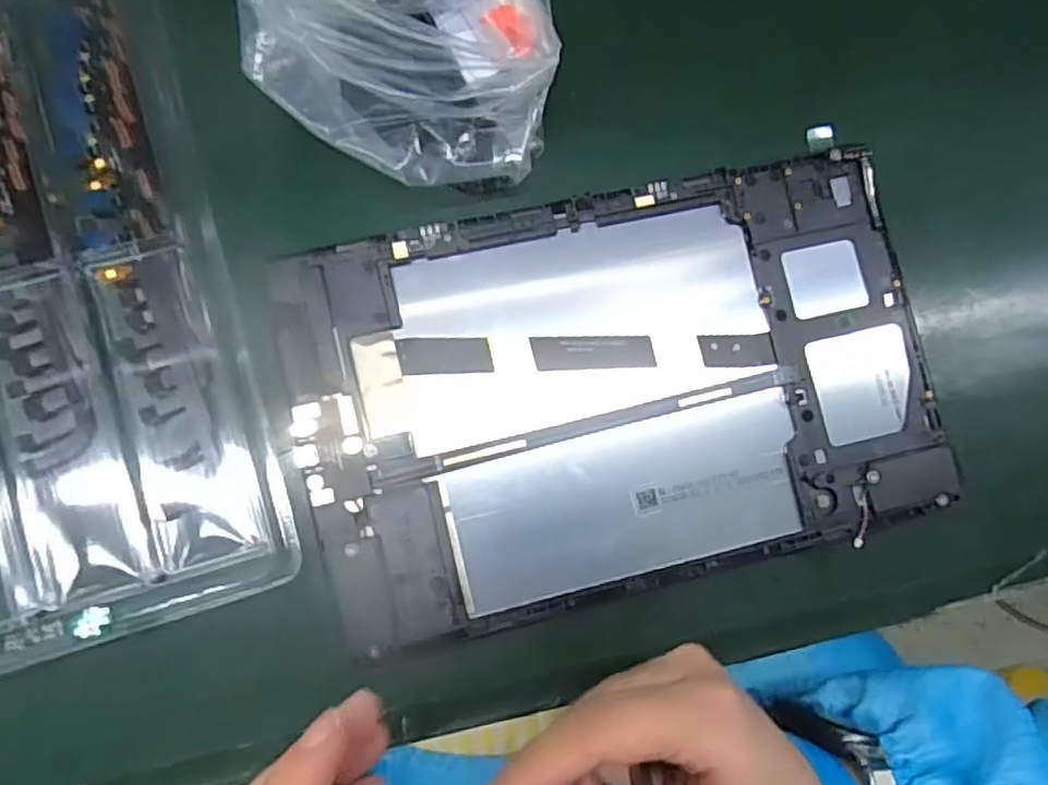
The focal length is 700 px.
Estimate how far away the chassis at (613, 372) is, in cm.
26.6
